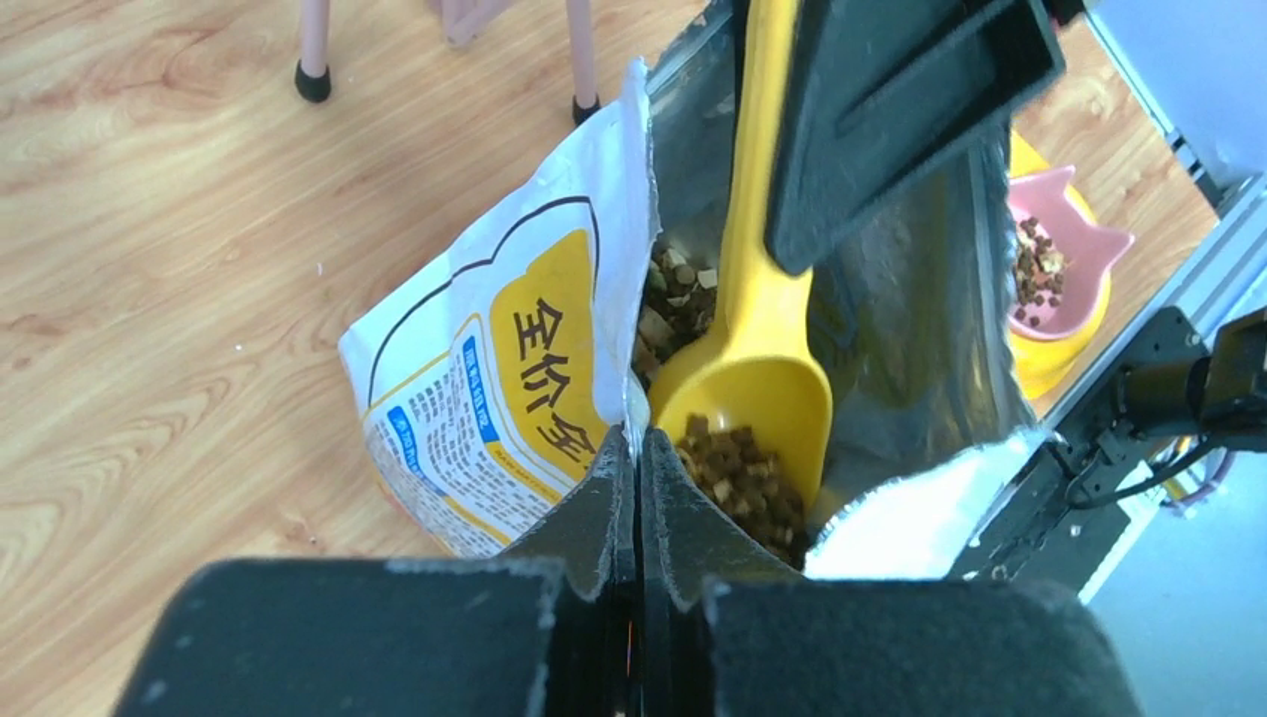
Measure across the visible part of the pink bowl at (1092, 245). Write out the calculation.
Physical size ~ 12.9 cm
Opposite edges: (1069, 166), (1073, 333)
Apparent size = sqrt((1073 - 1069)**2 + (333 - 166)**2) = 167 px
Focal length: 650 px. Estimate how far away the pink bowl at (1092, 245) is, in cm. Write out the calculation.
Depth = focal length * physical size / apparent size = 650 * 12.9 / 167 = 50.2 cm
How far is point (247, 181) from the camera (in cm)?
38.4
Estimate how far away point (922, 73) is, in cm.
15.4
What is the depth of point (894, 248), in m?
0.196
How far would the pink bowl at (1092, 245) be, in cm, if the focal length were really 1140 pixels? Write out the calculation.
Depth = focal length * physical size / apparent size = 1140 * 12.9 / 167 = 88.1 cm
